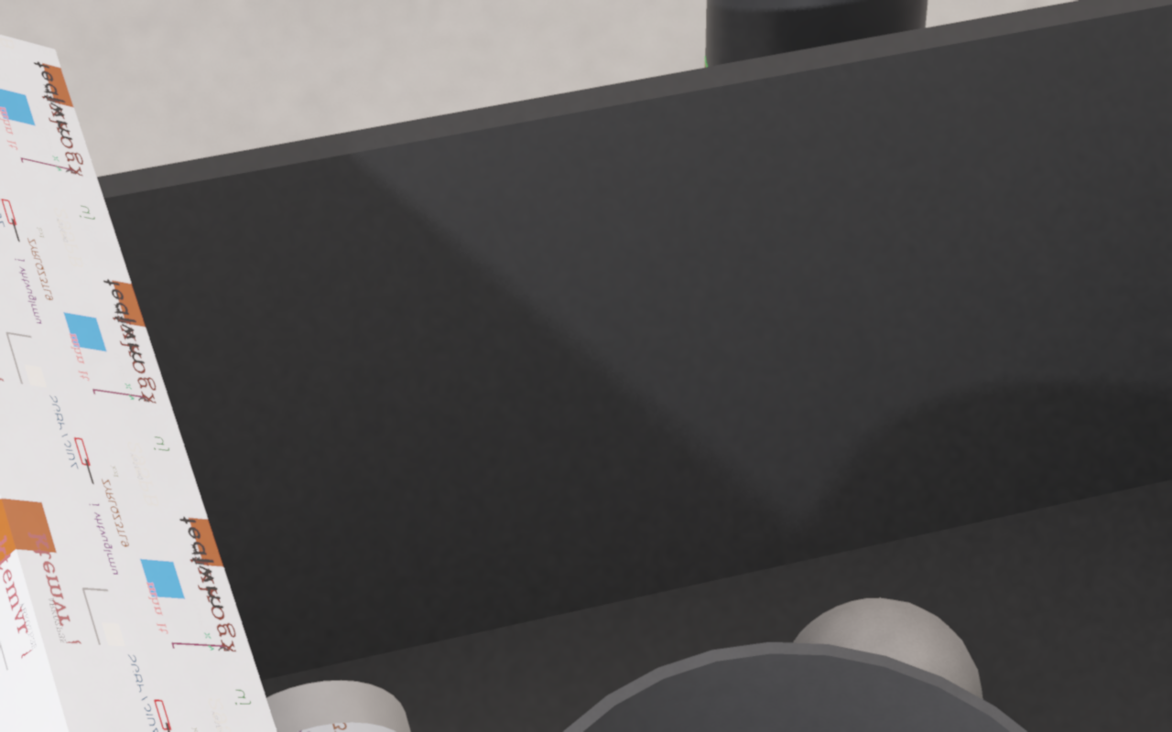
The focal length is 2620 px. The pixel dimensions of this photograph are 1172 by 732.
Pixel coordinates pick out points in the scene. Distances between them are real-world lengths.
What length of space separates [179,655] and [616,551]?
36.6cm

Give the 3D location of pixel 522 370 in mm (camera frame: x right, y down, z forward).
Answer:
(-20, 1, 838)

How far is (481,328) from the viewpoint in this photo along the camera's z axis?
2.696 ft

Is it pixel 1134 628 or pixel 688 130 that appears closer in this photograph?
pixel 688 130

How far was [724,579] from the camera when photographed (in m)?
0.932

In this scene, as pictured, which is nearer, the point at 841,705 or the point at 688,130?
the point at 841,705

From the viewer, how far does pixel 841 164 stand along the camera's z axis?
819 millimetres

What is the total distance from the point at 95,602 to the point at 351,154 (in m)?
0.247

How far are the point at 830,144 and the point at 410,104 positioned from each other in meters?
0.617

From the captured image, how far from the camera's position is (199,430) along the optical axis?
32.15 inches

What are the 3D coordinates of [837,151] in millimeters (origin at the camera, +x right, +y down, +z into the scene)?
(78, -67, 815)

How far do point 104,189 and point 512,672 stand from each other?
24.3cm

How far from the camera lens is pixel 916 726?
660 mm

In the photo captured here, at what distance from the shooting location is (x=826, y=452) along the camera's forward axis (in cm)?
90.4

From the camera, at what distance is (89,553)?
55.2 centimetres

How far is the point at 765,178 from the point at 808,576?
180 millimetres

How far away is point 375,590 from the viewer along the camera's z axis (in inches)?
34.88

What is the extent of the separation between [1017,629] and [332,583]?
0.239 metres

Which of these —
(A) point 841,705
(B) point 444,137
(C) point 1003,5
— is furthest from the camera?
(C) point 1003,5

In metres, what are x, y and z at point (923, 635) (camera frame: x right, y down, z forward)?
(0.106, 0.085, 0.825)

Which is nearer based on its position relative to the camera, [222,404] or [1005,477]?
[222,404]

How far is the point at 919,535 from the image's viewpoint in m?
0.947

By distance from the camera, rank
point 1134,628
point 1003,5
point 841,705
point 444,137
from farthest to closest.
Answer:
point 1003,5 > point 1134,628 > point 444,137 > point 841,705
